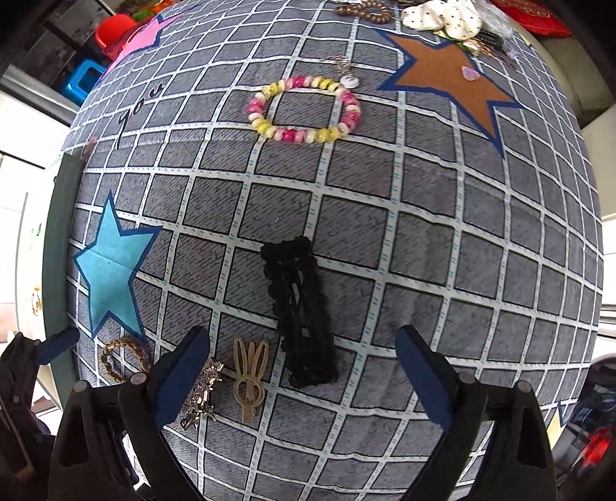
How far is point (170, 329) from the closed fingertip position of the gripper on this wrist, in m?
0.09

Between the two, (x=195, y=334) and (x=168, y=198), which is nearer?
(x=195, y=334)

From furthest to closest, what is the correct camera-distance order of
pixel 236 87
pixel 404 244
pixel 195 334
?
pixel 236 87 > pixel 404 244 > pixel 195 334

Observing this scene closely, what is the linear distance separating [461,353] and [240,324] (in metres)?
0.13

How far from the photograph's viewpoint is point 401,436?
0.11 m

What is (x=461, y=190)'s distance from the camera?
11.5 centimetres

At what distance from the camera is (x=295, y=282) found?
122 millimetres

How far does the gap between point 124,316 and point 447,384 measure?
0.20 metres

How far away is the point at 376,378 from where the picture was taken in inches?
4.54

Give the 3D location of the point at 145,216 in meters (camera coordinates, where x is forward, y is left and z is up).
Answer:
(0.144, 0.114, 0.034)

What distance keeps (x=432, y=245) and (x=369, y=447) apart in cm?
12.9

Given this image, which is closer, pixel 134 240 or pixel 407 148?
pixel 407 148

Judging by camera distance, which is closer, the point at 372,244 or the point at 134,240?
the point at 372,244

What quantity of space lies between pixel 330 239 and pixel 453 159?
0.10m

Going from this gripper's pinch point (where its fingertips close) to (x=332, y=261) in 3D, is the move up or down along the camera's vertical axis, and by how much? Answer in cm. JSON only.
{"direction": "up", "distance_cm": 3.8}

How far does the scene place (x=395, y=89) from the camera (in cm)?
12.5

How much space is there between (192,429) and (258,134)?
0.21m

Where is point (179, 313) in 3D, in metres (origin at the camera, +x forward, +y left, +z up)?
(0.134, 0.077, -0.032)

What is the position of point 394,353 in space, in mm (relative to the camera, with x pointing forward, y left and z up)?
(115, -50, -49)

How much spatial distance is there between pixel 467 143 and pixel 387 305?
4.86 inches

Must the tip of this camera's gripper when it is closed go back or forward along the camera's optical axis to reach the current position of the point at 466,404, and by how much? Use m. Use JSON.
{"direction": "back", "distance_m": 0.077}

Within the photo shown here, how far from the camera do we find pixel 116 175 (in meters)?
0.15

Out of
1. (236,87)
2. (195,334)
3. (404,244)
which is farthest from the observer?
(236,87)

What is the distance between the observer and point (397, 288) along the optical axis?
0.385ft

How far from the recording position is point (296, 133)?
125mm

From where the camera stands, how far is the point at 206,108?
0.470 feet

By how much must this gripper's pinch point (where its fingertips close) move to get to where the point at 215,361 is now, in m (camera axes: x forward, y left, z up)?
(0.000, 0.054, -0.024)
